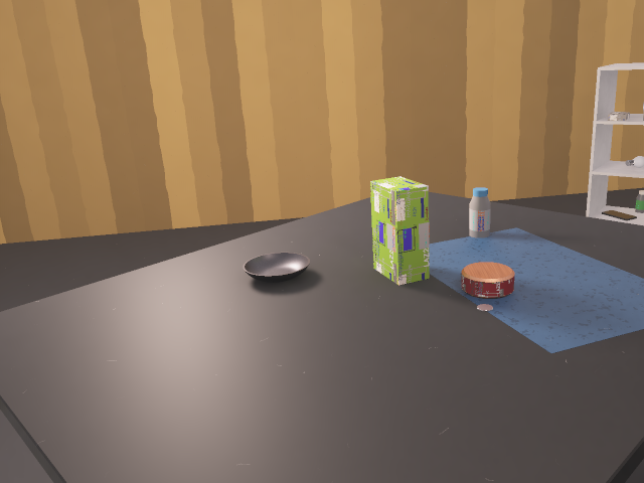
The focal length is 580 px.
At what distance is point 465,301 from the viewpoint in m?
0.938

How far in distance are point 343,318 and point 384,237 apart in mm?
195

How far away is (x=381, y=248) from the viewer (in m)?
1.053

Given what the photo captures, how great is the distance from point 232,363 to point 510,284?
45.9 centimetres

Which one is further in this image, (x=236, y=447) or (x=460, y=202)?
(x=460, y=202)

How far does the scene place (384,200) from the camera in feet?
3.309

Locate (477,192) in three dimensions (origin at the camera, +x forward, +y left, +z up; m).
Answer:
(1.207, -0.322, 0.101)

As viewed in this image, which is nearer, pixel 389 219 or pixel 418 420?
pixel 418 420

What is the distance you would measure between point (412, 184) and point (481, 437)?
49.1 cm

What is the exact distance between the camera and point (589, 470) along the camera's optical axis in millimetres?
559

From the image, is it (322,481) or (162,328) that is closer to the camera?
(322,481)

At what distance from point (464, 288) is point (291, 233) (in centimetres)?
50.0

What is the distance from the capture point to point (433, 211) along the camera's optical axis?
1444 mm

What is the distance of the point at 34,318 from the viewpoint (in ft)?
3.235

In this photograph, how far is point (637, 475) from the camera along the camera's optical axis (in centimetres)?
141.7

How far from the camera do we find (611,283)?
967 mm

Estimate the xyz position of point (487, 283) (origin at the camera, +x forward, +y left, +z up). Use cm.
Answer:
(92.7, -26.3, -6.6)
